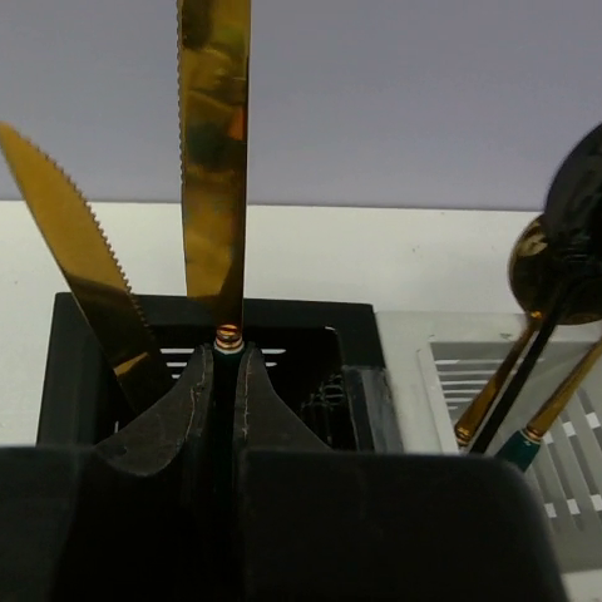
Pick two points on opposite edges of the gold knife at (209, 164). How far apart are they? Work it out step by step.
True size ≈ 1.4 cm
Edges: (181, 164), (246, 164)
Size in the image = 246 − 181 = 65 px
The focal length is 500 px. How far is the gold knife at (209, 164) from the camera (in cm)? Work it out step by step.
Depth = focal length × true size ÷ size in the image = 500 × 1.4 ÷ 65 = 10.8 cm
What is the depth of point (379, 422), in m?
0.153
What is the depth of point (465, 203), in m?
0.391
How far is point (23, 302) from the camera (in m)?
0.284
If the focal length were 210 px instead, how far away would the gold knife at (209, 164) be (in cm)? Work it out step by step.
Depth = focal length × true size ÷ size in the image = 210 × 1.4 ÷ 65 = 4.5 cm
